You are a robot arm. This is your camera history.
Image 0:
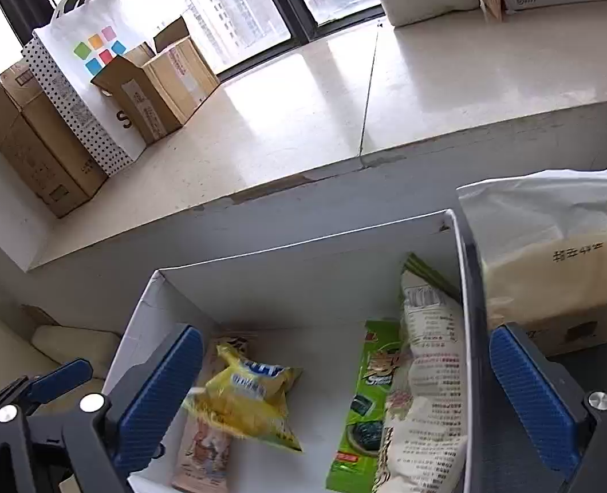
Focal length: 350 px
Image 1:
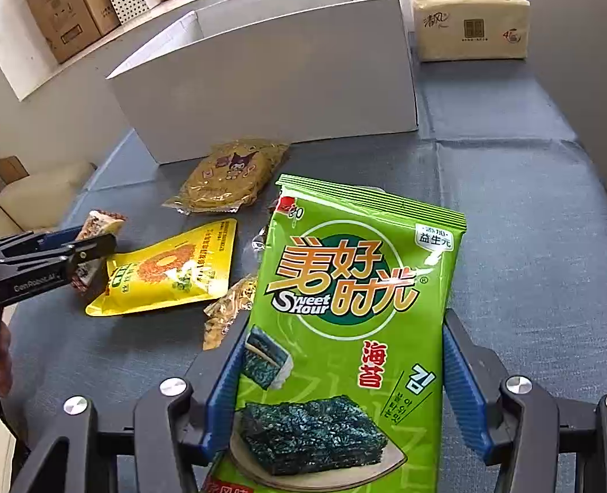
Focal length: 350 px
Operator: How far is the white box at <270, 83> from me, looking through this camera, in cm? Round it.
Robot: 27 centimeters.
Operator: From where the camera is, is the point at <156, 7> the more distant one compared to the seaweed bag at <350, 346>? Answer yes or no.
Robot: Yes.
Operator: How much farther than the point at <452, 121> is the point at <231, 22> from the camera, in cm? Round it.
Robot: 13 centimeters.
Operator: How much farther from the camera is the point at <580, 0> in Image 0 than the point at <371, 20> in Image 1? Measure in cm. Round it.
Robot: 9 centimeters.
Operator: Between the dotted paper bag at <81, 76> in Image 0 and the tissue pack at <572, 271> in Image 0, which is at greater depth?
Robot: The dotted paper bag.
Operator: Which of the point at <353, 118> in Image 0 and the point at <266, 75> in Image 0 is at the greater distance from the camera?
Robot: The point at <266, 75> in Image 0.
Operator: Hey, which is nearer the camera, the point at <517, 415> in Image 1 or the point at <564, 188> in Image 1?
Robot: The point at <517, 415> in Image 1.
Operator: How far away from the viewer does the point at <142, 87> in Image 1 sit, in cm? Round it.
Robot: 29 centimeters.
